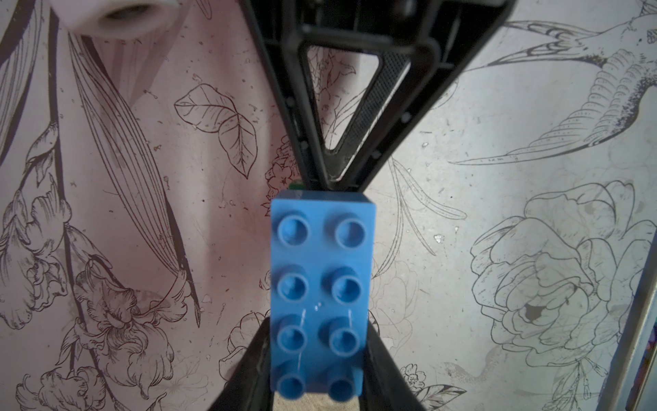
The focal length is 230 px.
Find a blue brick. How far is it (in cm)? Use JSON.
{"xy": [322, 295], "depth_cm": 7.7}
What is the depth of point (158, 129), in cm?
15.8
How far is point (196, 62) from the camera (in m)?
0.15
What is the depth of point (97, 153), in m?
0.16
